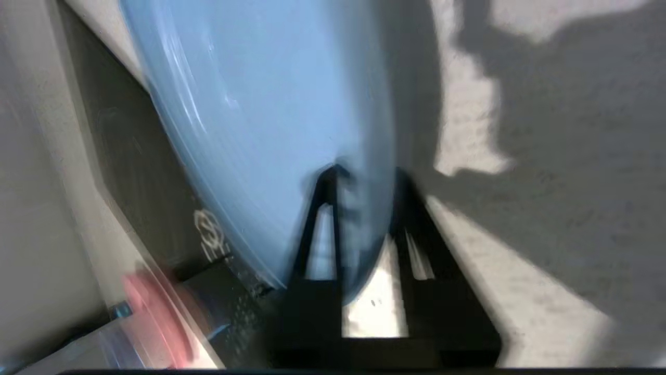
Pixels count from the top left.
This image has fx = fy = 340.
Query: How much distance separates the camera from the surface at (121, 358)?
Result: around 0.518 metres
